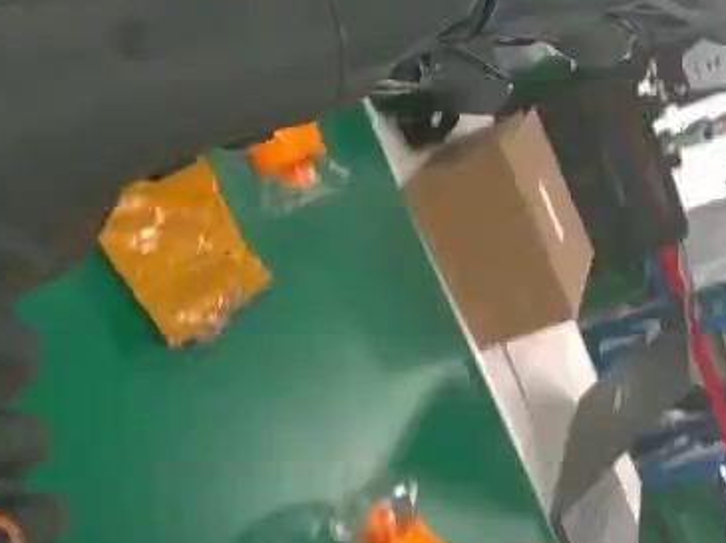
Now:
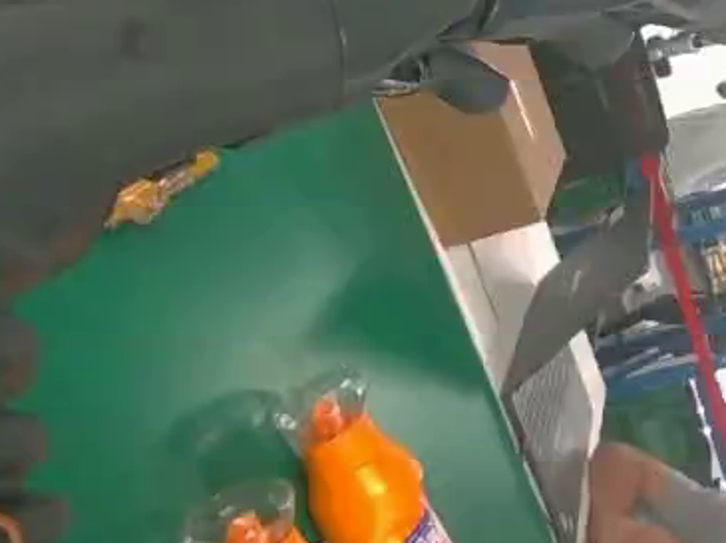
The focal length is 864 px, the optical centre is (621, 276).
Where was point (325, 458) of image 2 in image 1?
out of view
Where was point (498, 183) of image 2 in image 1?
[531, 284]
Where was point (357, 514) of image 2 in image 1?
out of view
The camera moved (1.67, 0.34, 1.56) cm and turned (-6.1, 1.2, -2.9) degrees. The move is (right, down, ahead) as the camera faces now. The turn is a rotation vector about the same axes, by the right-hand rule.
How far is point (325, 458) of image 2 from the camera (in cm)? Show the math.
Same point in image 1: out of view, so can't triangulate
Depth by eye ≈ 58.7 cm
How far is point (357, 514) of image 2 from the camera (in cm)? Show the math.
Same point in image 1: out of view, so can't triangulate
Depth by eye ≈ 58.4 cm
